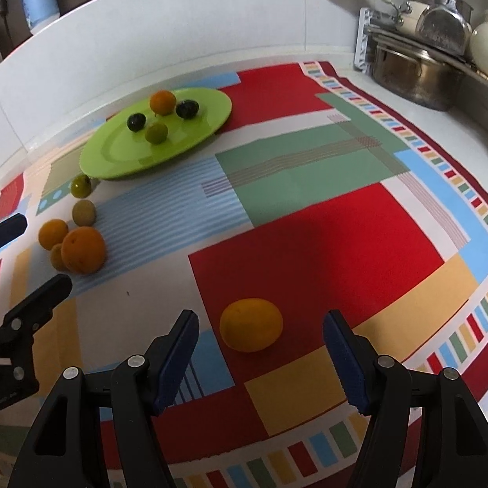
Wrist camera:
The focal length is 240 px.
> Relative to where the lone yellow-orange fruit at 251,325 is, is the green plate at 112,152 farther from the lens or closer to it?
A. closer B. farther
B.
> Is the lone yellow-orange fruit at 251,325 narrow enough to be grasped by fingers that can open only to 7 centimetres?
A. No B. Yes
B.
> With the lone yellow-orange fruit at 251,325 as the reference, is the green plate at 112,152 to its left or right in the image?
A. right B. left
B.
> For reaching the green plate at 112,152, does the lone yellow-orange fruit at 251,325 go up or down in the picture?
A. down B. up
B.
